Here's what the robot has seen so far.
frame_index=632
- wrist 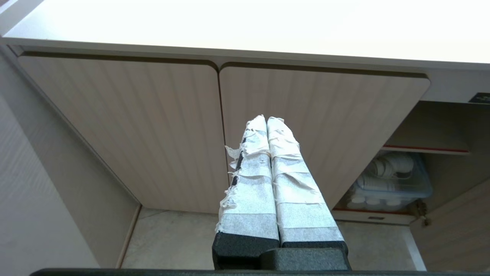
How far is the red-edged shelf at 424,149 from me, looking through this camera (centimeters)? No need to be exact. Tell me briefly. Close to 85cm.
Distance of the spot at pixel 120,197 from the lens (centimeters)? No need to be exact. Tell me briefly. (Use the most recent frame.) Roughly 110cm from the viewpoint.
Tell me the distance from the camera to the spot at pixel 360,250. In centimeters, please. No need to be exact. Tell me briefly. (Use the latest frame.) About 117cm.
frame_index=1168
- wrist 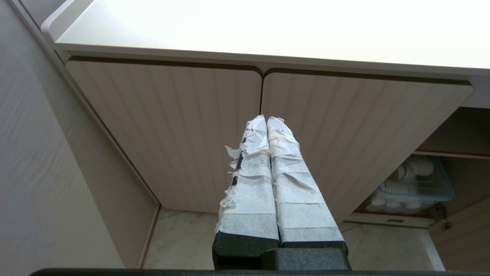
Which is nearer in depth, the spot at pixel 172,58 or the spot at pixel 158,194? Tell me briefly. Should be the spot at pixel 172,58.
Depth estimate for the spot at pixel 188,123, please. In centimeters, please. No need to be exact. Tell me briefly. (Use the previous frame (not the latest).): Approximately 65cm.
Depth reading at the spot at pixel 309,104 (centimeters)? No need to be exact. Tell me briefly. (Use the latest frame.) 56cm.
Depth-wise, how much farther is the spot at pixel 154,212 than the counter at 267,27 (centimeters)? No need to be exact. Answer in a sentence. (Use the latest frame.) The spot at pixel 154,212 is farther by 75cm.
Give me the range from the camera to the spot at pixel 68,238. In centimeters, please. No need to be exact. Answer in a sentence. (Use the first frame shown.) The camera is 82cm from the spot at pixel 68,238.
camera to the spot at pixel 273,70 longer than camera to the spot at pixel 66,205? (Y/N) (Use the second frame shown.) N.
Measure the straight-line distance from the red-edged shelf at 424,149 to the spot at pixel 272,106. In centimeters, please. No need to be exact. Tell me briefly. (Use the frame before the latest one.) 63cm or so.
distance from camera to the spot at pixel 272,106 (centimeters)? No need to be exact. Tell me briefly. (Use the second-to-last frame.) About 57cm from the camera.
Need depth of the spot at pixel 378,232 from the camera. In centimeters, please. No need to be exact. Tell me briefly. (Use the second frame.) About 123cm.
